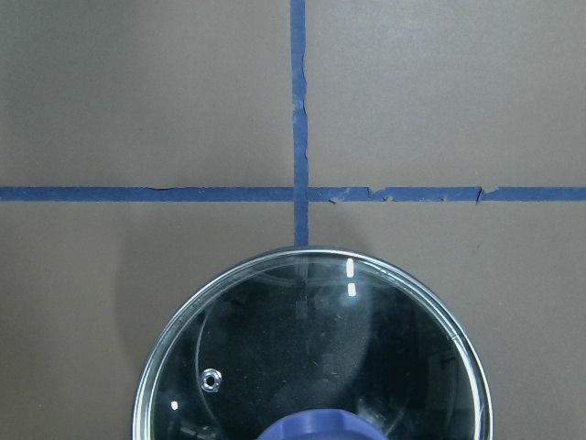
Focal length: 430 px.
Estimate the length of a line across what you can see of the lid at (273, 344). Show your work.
Physical span ≈ 16.9 cm
Opposite edges: (156, 344), (469, 344)
Span in the image = 469 - 156 = 313 px
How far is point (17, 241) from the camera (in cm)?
29.0
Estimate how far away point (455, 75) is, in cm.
29.7
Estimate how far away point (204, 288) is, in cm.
23.3
